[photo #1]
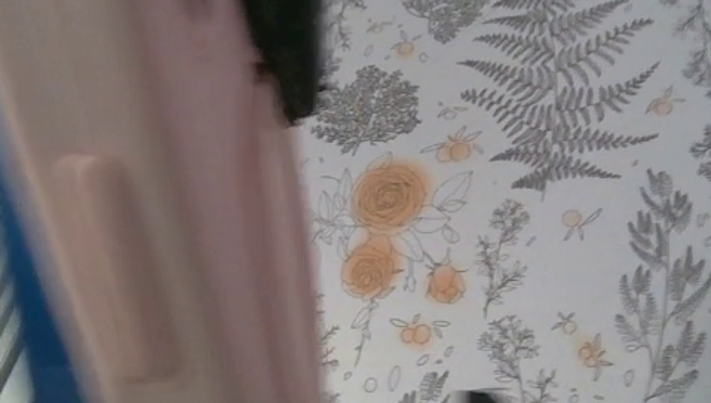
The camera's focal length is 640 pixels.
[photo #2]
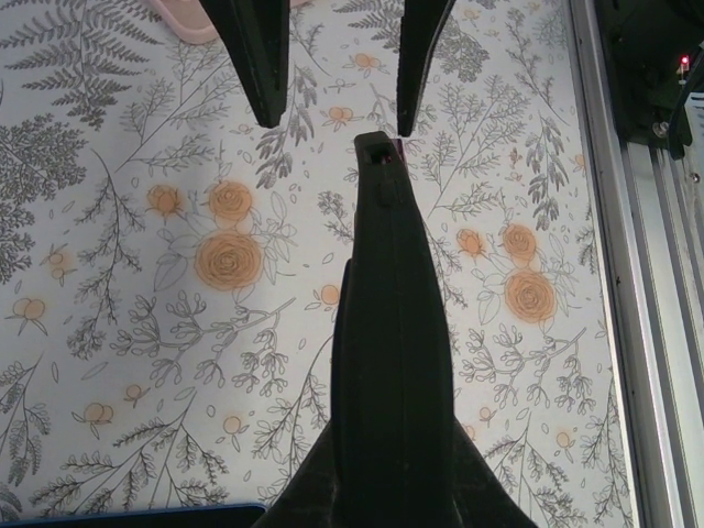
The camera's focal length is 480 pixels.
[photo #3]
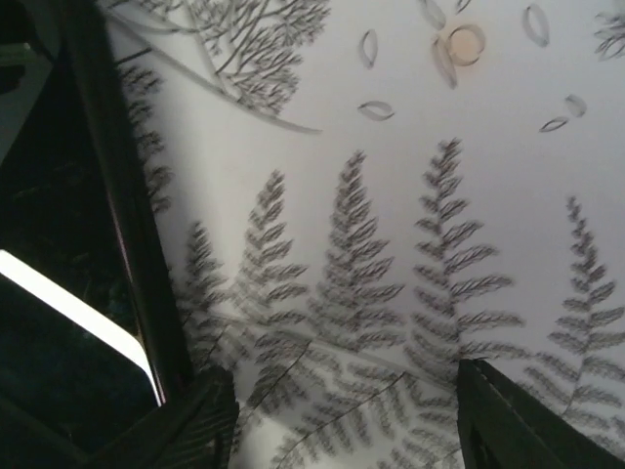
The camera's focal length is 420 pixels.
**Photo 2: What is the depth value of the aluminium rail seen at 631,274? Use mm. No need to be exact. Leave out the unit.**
347

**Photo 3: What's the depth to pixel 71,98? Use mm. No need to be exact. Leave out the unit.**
89

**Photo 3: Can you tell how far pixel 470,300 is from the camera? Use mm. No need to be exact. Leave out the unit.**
91

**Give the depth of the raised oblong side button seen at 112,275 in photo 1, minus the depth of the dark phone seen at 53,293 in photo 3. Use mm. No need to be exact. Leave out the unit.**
-52

